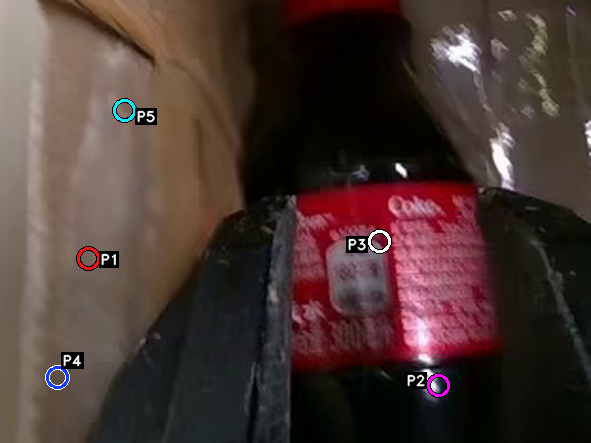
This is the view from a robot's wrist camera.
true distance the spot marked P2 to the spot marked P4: 0.04 meters.
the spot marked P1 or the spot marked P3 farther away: The spot marked P3.
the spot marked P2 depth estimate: 0.09 meters.
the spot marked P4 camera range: 0.07 meters.
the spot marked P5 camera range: 0.08 meters.
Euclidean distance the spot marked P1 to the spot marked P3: 0.04 meters.
